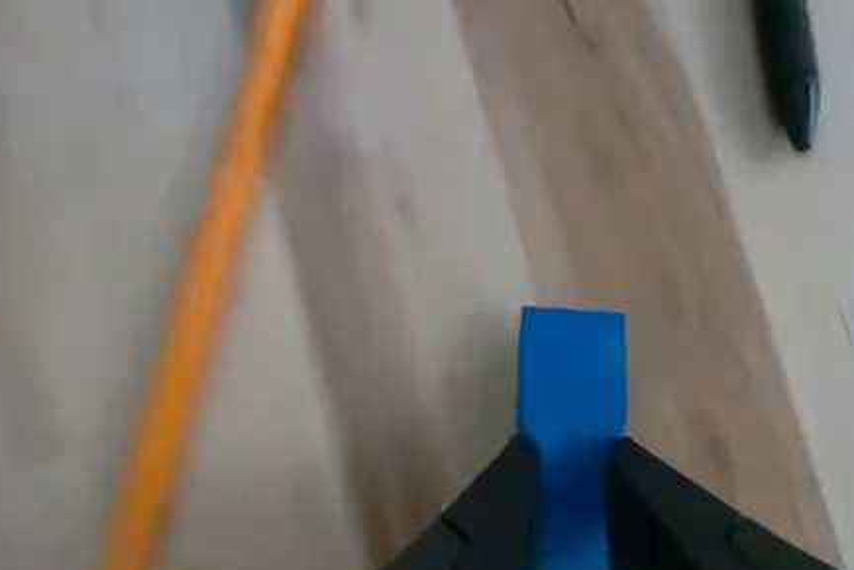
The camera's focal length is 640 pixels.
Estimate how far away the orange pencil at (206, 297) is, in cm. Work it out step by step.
True size ≈ 1.0 cm
Endpoints: (176, 289), (229, 304)
Size in pixels = √((229 - 176)² + (304 - 289)²) = 55 px
Distance = focal length · true size / size in pixels = 640 · 1.0 / 55 = 11.6 cm
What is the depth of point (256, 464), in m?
0.119
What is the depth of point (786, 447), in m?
0.127
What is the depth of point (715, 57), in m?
0.136
